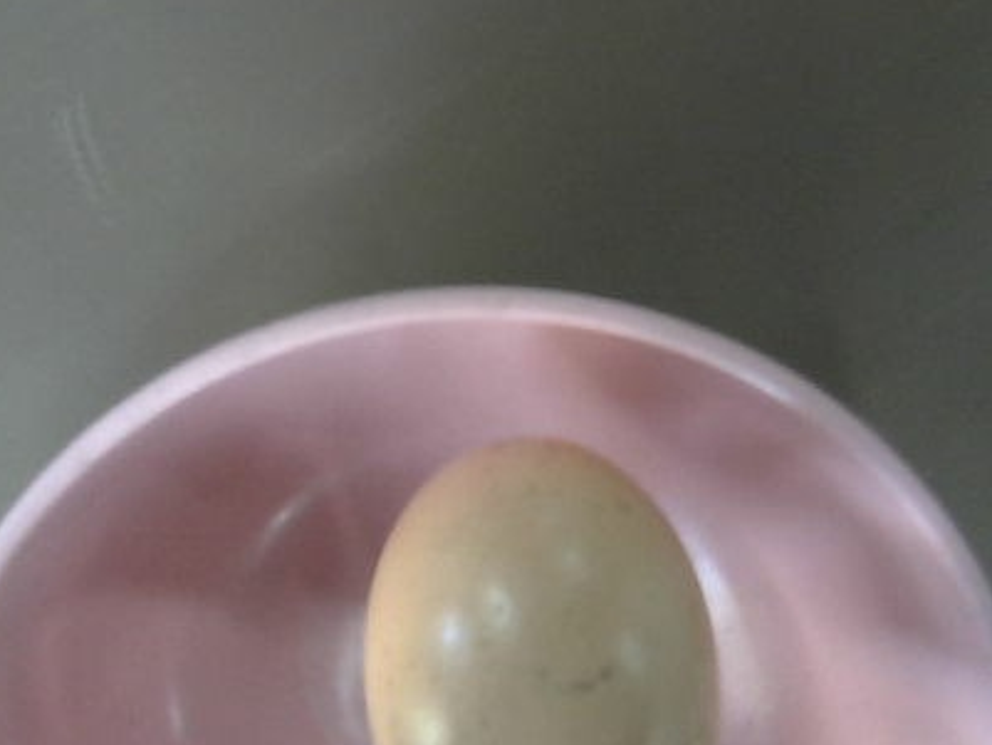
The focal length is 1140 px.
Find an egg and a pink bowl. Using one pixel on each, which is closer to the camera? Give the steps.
Egg: pixel (538, 632), depth ≈ 13.1 cm
Pink bowl: pixel (142, 711), depth ≈ 16.7 cm
Compare the depths: 13.1 < 16.7
Closer: egg
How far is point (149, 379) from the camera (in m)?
0.18
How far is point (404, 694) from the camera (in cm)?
13.5
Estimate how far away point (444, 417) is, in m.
0.16
